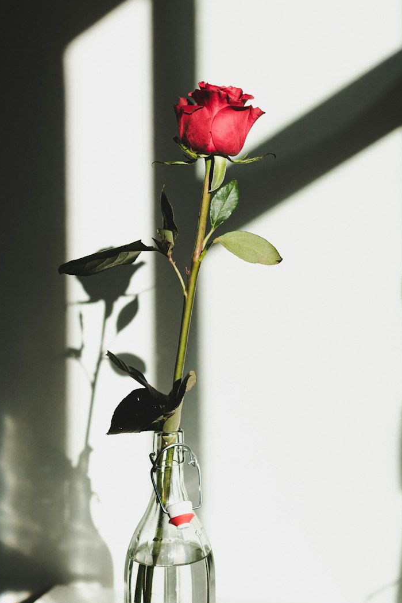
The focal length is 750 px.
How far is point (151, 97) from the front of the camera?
1197 mm

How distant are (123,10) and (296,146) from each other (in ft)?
1.17

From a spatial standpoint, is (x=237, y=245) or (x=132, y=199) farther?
(x=132, y=199)

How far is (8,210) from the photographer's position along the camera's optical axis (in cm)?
126

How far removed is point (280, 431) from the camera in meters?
1.14

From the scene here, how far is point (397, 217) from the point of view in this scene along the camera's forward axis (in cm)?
109

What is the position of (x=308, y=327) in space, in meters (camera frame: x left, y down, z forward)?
(-0.16, 0.04, 1.13)

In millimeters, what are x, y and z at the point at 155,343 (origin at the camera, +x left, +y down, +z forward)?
(72, 67, 1199)

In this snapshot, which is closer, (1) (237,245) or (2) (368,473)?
(1) (237,245)

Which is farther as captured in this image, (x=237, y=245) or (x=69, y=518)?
(x=69, y=518)

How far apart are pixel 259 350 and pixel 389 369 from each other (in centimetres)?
20

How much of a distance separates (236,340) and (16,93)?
0.54 m

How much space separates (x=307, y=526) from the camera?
44.6 inches

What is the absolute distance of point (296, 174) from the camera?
1132mm

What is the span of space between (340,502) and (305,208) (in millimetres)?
448

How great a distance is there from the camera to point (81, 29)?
1225mm

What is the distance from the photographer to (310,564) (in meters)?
1.13

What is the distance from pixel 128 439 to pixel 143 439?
1.0 inches

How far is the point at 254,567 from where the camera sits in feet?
3.80

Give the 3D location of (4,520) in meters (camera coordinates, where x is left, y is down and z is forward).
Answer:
(0.33, 0.37, 1.27)

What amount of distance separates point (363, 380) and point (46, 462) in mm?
538
